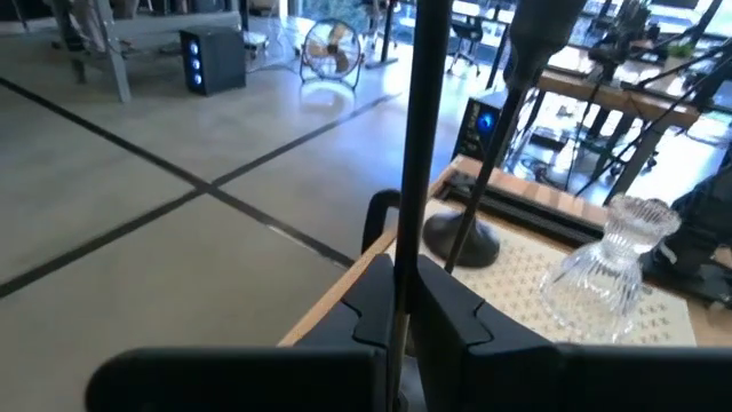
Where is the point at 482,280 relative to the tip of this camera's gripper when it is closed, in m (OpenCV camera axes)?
(0.078, 0.036, 0.178)

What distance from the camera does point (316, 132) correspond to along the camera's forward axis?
2631mm

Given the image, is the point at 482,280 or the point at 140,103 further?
the point at 140,103

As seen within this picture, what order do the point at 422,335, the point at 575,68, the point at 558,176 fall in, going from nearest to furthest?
the point at 422,335 → the point at 575,68 → the point at 558,176

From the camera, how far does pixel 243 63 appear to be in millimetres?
3040

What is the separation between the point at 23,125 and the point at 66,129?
0.254m

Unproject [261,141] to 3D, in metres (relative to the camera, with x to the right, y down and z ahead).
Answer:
(-0.702, -0.450, 2.422)

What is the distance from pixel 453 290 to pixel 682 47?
2.295 metres

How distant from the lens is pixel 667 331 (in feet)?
0.861

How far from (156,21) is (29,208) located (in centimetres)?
167.4

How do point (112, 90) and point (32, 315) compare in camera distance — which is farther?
point (112, 90)

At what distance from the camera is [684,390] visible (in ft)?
0.117

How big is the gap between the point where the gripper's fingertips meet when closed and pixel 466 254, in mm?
206

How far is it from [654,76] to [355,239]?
143.2 centimetres

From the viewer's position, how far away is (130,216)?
1692 mm

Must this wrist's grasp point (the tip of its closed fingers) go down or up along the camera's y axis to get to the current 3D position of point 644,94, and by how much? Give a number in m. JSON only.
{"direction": "up", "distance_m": 0.472}

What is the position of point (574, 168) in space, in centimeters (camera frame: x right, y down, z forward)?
(144.1, -29.0, 257.7)

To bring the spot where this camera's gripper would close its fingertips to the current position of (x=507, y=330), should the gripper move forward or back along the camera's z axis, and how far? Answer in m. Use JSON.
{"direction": "back", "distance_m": 0.047}

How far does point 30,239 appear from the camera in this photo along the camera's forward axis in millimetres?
1520

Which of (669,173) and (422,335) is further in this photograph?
(669,173)

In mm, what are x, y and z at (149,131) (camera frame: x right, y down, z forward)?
(-1415, -510, 2371)

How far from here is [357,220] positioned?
6.119 ft

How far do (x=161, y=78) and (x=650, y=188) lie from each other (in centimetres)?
384.2

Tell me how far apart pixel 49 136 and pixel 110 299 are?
149.2 centimetres

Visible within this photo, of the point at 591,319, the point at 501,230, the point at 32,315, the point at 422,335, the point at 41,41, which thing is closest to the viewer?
the point at 422,335

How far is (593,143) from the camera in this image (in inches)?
101.52

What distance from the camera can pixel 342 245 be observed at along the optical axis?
1.699 metres
